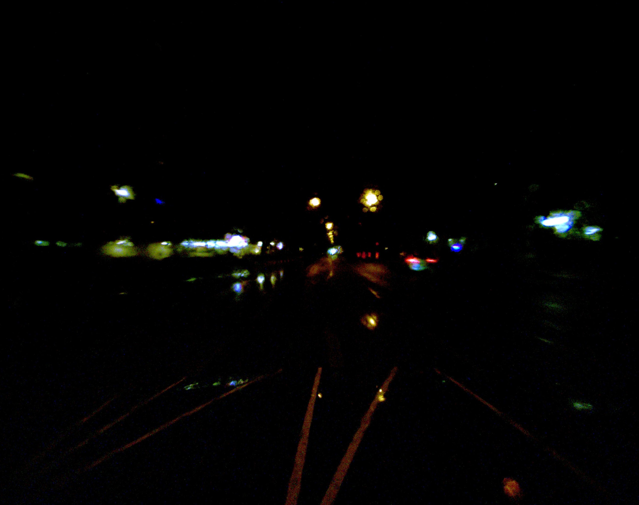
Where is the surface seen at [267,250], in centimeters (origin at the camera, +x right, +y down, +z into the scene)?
(-790, -63, 3313)

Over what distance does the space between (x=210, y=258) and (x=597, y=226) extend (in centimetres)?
5416

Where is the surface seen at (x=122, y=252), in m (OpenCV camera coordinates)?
(-24.30, -0.32, 27.54)

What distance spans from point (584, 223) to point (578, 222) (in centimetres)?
75

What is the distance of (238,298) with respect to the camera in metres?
7.90

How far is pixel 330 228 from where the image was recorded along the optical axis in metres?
63.4

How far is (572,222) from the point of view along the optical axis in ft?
108

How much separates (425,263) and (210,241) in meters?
30.2

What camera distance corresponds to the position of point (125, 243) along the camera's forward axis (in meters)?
28.0

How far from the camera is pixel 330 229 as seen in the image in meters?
63.5

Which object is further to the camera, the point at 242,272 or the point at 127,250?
the point at 127,250

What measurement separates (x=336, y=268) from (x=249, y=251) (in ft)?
60.7

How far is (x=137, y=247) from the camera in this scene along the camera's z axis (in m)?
29.2

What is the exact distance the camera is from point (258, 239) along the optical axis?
36.7 metres

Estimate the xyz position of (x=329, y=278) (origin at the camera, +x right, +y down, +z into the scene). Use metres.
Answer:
(0.62, 1.58, 15.53)

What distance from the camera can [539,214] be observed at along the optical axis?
112ft

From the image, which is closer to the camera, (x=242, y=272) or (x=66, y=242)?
(x=242, y=272)

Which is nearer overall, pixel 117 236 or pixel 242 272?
pixel 242 272

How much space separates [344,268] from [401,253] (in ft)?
91.7

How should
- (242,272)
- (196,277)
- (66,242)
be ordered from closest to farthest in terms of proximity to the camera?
(196,277) < (242,272) < (66,242)

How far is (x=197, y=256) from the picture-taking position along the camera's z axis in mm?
35063

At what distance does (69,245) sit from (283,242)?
2550 centimetres

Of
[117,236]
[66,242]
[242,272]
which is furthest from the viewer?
[117,236]
